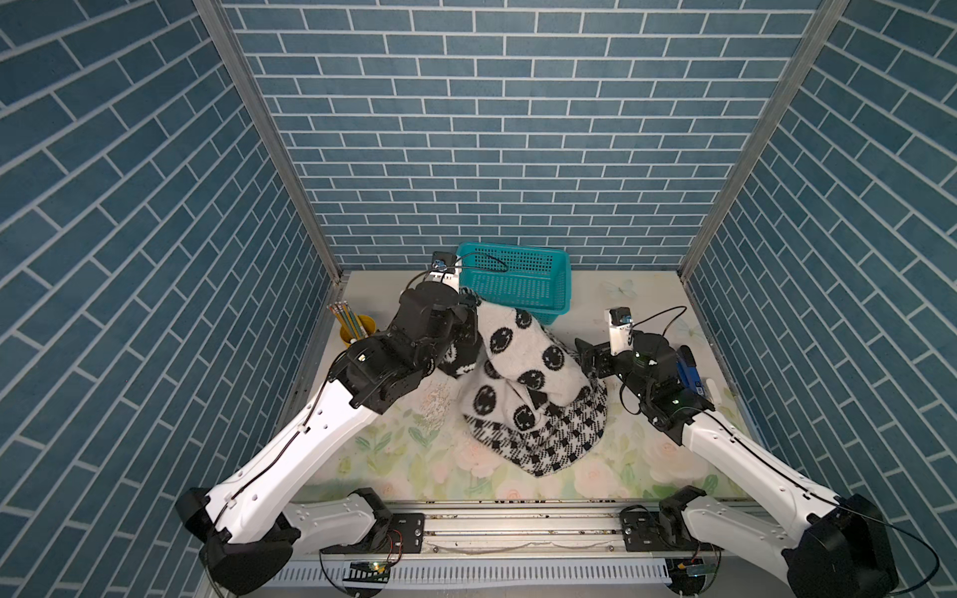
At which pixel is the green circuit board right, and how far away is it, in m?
(694, 570), 0.717 m
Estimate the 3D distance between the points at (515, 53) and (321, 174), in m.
0.580
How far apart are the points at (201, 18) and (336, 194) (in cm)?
43.0
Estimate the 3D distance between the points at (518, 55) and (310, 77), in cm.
46.1
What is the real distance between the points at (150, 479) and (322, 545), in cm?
31.3
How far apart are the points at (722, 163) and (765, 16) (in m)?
0.318
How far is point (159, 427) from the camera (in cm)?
60.8
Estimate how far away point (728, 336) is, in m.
1.052
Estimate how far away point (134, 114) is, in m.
0.567
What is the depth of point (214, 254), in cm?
73.5
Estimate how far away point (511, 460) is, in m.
0.813
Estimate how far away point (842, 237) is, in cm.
72.0
